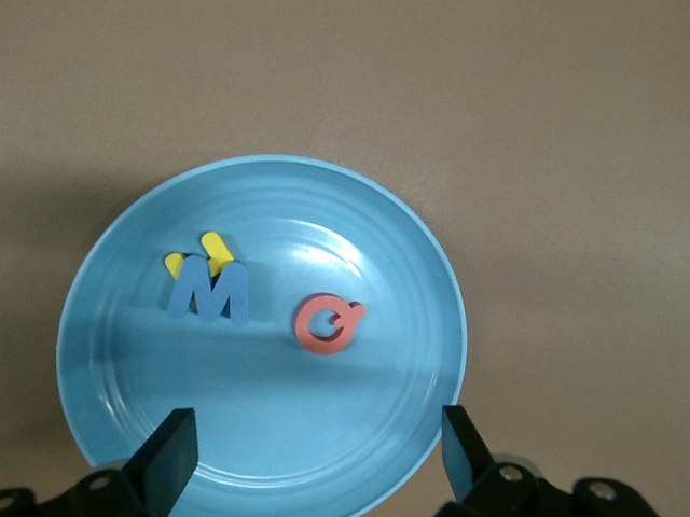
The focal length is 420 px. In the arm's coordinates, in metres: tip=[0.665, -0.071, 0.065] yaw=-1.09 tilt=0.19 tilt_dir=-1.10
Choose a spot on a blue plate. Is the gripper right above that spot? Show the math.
Blue plate: at (307, 433)
Where the gripper would land: (304, 357)
Offset right in the picture ≈ 0.001 m
Offset up in the picture ≈ -0.044 m
Picture right, in the arm's axes = (cos(yaw), sin(yaw)) = (cos(-1.09), sin(-1.09)) = (0.462, -0.887)
Picture up, in the arm's axes = (-sin(yaw), cos(yaw)) = (0.887, 0.462)
Move = offset right × picture right + offset up × picture up = 0.001 × (0.462, -0.887) + (-0.044) × (0.887, 0.462) = (-0.039, -0.021) m
New position = tip + move = (0.665, -0.071) + (-0.039, -0.021) = (0.626, -0.092) m
Distance to move = √((-0.039)² + (-0.021)²) = 0.044 m
Lined up (within 0.02 m)? 0.044 ≥ 0.02, so no
